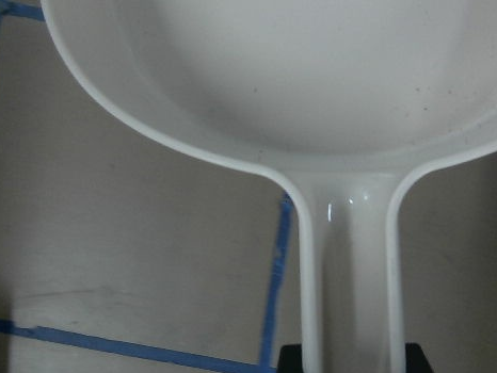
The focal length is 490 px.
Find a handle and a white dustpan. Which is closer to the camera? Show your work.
Handle: at (351, 305), depth ≈ 14.5 cm
White dustpan: at (339, 70), depth ≈ 20.6 cm
Comparison: 14.5 < 20.6
Answer: handle
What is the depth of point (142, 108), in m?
0.18
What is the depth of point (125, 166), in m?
0.38
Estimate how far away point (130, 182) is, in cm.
38.0
